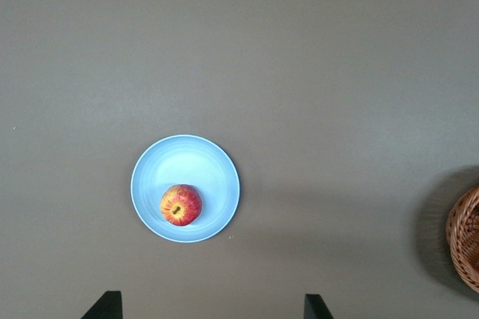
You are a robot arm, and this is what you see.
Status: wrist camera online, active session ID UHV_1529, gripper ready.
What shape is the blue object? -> The blue object is round.
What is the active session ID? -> The active session ID is UHV_1529.
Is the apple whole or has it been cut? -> The apple looks whole.
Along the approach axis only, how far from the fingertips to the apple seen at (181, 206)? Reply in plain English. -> The approach-axis offset between the TCP and the apple seen at (181, 206) is 36.9 centimeters.
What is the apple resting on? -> The apple is resting on a blue plate.
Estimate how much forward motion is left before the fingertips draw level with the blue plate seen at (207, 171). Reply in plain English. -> The approach depth from the fingertips to the blue plate seen at (207, 171) is about 42.2 centimeters.
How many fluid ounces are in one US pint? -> 16 fluid ounces
